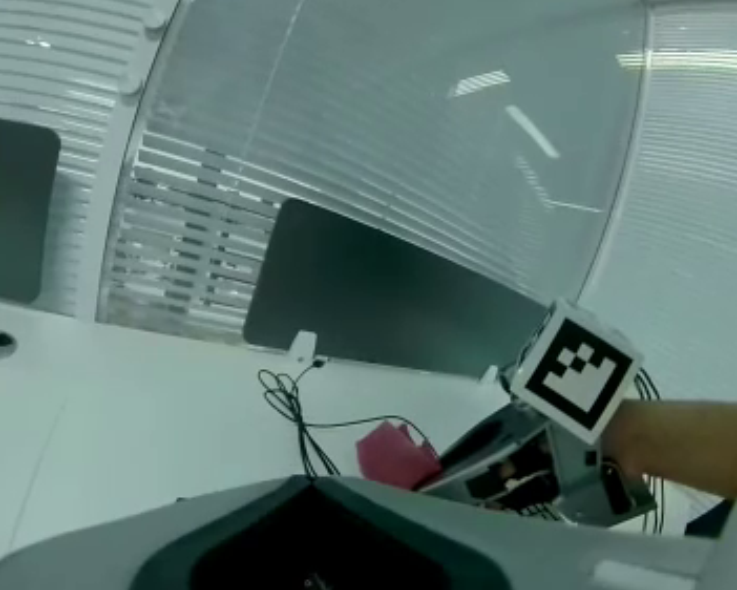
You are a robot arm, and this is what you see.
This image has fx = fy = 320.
Prompt: Give me the range from the camera to the cloth at pixel column 391, row 452.
Response: 25.0 centimetres

Prompt: Of the spot at pixel column 546, row 253 and the spot at pixel column 129, row 492, which one is farther from the camera?
Response: The spot at pixel column 546, row 253

Prompt: Does the spot at pixel column 248, row 250 lie farther from the camera than the spot at pixel column 391, row 187? (yes/no)
Response: No

Prompt: What's the camera's distance to the spot at pixel column 383, row 61?
Response: 48.1 centimetres

Prompt: From the spot at pixel column 383, row 61, how far is the cloth at pixel column 391, row 452?
Response: 57.3 centimetres

Prompt: Say which is nearer to the lens: the spot at pixel column 87, row 143 or the spot at pixel column 343, row 40.
Response: The spot at pixel column 87, row 143

Prompt: How much distance lies between the spot at pixel column 546, row 253 and the spot at pixel column 343, row 40, point to point?
Response: 72.6 centimetres

